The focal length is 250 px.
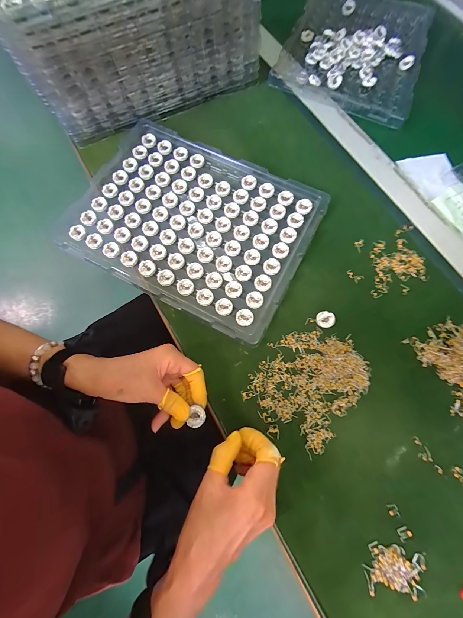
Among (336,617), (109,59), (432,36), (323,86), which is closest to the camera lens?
(336,617)

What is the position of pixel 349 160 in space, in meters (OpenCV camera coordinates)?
(0.199, -0.251, 0.408)

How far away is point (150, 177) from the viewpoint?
40.7 centimetres

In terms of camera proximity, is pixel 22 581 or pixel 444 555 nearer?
pixel 22 581

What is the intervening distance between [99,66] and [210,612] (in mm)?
1432

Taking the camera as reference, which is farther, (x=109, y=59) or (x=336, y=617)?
(x=109, y=59)

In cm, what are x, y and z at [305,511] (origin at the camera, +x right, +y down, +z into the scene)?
(8.3, 22.7, 28.6)

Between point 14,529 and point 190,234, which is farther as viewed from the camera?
point 190,234

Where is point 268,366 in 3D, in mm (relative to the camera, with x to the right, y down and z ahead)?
(49, 75, 331)

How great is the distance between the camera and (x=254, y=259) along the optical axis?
360 mm

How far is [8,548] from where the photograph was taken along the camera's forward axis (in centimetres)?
20.5

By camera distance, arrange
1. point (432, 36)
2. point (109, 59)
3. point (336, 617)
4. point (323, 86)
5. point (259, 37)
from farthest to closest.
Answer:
1. point (432, 36)
2. point (323, 86)
3. point (259, 37)
4. point (109, 59)
5. point (336, 617)

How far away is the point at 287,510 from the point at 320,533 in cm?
4.2

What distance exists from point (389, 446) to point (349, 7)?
836 millimetres

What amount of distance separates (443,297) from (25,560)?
0.52 m

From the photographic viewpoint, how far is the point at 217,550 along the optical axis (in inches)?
8.61

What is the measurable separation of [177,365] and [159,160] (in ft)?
1.11

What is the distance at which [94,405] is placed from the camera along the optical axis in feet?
1.04

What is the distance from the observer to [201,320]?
351 mm

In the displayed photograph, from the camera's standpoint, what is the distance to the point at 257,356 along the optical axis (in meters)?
0.34

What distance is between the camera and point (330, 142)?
42.2 centimetres

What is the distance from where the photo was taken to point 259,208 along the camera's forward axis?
38.0cm

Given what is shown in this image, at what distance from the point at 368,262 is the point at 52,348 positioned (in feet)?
1.42
